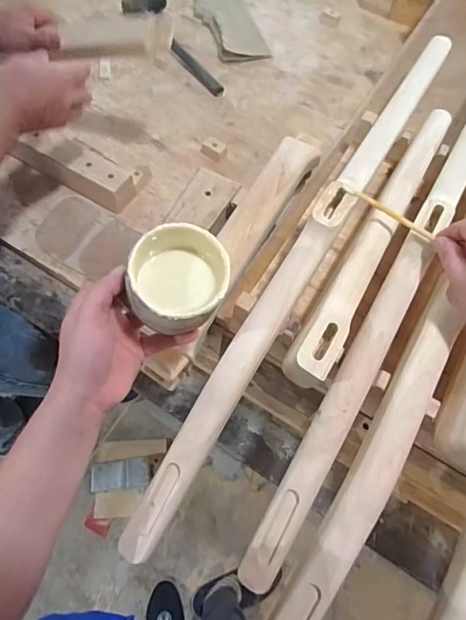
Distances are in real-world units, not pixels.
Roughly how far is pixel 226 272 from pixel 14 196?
57.4cm

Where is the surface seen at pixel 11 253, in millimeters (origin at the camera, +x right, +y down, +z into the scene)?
(-370, -95, 745)

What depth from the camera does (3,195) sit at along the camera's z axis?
75.9 centimetres

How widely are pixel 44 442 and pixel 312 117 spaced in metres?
0.795

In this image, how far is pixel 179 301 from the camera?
37.0 centimetres

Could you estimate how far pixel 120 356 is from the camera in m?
0.378

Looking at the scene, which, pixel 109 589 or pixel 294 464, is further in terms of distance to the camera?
pixel 109 589

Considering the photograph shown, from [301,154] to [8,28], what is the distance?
49.0cm

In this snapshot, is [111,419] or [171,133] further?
[111,419]

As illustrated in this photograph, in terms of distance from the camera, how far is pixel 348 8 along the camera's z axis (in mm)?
1055

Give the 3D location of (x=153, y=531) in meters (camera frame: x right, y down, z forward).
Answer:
(-0.070, 0.194, 0.402)

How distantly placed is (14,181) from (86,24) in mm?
447

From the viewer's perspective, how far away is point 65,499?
35.1 centimetres

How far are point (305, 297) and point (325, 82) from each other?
0.635 m

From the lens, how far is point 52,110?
0.566m

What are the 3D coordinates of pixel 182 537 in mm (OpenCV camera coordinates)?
(-136, 611, 1238)

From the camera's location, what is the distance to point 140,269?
1.217 ft

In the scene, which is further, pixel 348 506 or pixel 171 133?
pixel 171 133

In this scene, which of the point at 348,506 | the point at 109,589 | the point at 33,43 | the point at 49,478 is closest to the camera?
the point at 49,478

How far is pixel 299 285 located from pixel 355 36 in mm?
848

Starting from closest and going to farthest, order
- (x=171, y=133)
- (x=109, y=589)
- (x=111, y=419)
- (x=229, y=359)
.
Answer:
(x=229, y=359), (x=171, y=133), (x=109, y=589), (x=111, y=419)

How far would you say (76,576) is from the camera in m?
1.162

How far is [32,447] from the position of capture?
334 mm
